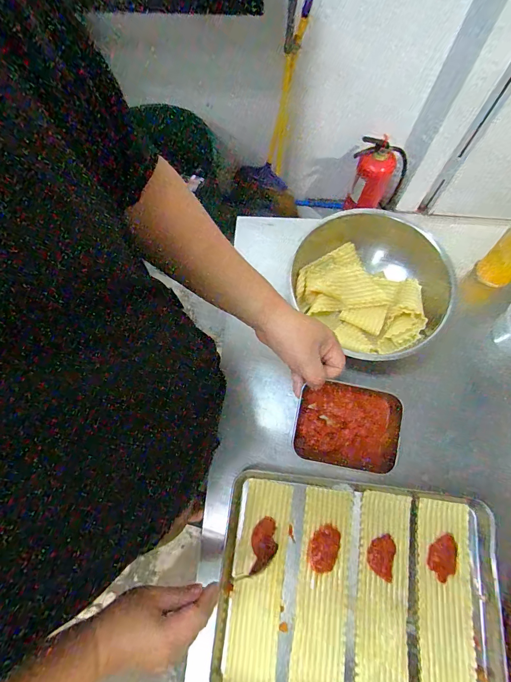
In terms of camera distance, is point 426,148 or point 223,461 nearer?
point 223,461

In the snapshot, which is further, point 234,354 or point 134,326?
point 234,354

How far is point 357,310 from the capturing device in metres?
0.606

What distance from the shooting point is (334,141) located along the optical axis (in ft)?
3.688

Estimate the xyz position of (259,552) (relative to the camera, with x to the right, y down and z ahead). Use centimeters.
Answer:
(0.5, 31.8, 51.7)

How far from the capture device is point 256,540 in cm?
52.2

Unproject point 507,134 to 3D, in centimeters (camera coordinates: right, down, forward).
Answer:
(70.5, -57.9, 96.1)

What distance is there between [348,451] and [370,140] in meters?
0.952

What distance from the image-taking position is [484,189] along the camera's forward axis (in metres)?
1.139

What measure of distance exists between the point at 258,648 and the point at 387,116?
1.248 metres

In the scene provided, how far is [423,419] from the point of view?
57.6cm

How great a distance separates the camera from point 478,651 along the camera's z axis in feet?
1.535

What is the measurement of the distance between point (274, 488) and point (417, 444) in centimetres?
24.4

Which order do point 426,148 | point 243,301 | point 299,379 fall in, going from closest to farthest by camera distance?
point 243,301 → point 299,379 → point 426,148

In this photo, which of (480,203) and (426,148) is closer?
(426,148)

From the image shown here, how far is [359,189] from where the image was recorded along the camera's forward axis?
1.223 meters

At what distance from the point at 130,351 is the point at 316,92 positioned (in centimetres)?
99.4

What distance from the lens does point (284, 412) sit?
0.565 meters

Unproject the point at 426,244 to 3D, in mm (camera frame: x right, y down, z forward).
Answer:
(285, -161, 571)

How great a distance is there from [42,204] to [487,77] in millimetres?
1012

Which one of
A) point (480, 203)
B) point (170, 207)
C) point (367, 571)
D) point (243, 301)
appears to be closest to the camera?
point (170, 207)

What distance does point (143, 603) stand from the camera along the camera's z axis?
393 mm

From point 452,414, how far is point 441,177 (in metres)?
0.934
